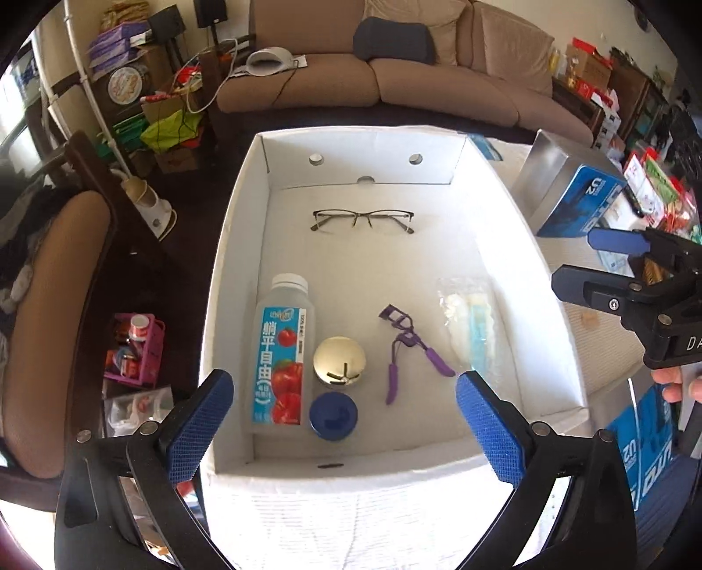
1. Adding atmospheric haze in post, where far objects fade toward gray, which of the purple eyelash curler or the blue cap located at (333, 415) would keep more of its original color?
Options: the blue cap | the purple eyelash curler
the blue cap
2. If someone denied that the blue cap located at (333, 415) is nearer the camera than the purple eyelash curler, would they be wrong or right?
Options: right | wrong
wrong
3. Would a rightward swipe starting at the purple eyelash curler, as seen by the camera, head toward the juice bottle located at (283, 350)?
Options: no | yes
no
